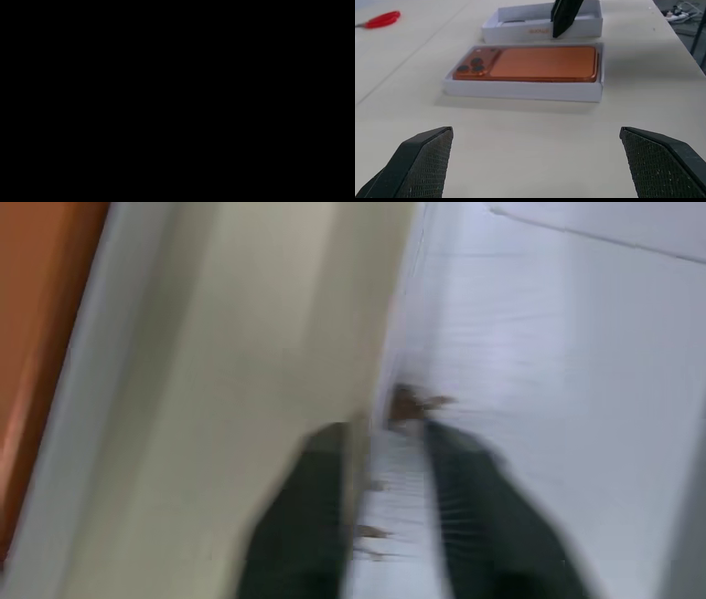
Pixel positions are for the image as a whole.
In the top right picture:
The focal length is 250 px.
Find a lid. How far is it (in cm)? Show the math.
Pixel: (514, 33)
Endpoints: (482, 30), (602, 17)
Apparent span = sqrt((602 - 482)**2 + (30 - 17)**2) = 121 px
True span ~ 17.4 cm
Distance = focal length * true span / apparent span = 250 * 17.4 / 121 = 36.0 cm
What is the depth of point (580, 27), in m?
0.343
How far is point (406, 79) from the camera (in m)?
0.333
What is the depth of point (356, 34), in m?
0.541
